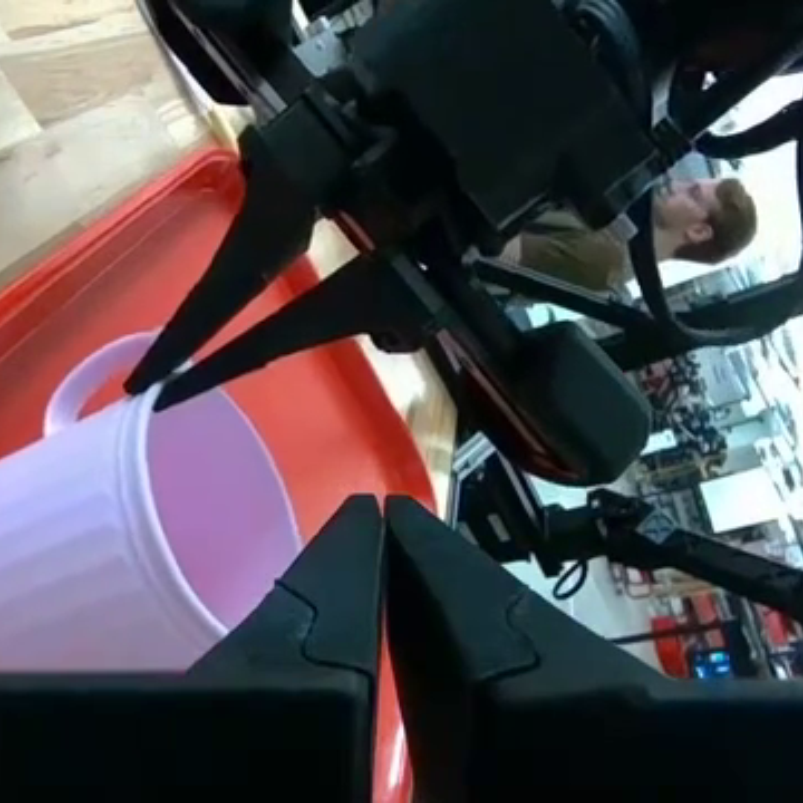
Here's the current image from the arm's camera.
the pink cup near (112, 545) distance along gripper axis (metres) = 0.06
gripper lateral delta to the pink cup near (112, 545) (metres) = 0.06 left
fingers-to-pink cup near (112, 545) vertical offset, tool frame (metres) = 0.04 down
